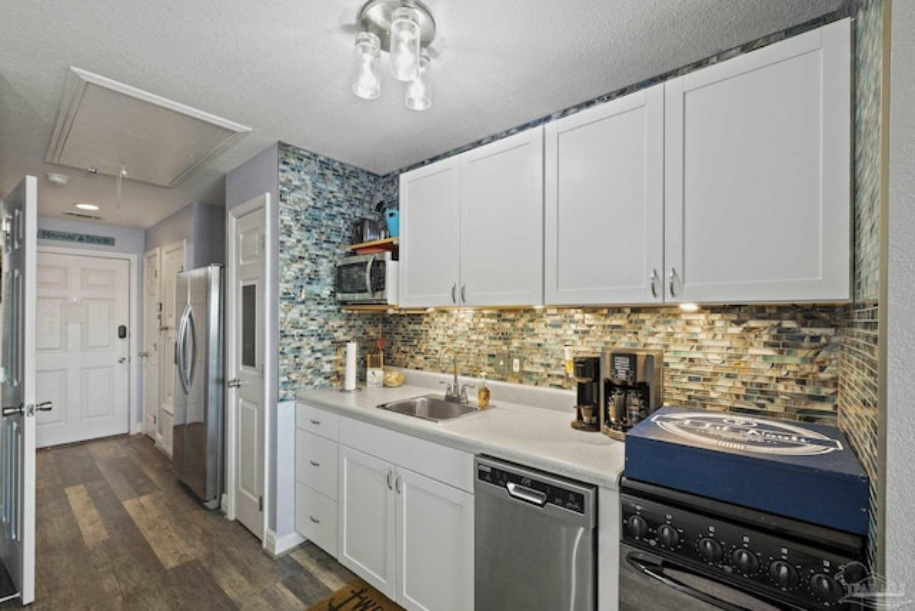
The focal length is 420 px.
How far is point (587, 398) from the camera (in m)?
1.74
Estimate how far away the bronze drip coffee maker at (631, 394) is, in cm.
159.4
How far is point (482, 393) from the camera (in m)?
2.22
